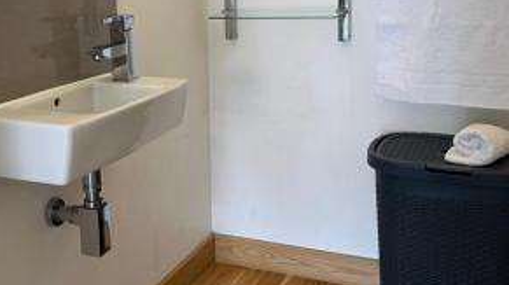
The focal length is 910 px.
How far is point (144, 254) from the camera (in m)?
2.509
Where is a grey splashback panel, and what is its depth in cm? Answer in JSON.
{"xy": [18, 23], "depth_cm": 194.7}
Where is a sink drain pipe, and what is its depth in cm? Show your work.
Pixel: (86, 215)
Endpoints: (83, 177), (98, 256)
Apparent size = √((98 − 83)² + (256 − 177)²) = 80 px
True size ≈ 17.9 cm
Depth = focal length × true size ÷ apparent size = 910 × 17.9 ÷ 80 = 203.6 cm
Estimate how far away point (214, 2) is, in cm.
274.6
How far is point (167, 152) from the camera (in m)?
2.578
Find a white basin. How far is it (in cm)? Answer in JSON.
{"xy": [72, 128], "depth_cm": 174.0}
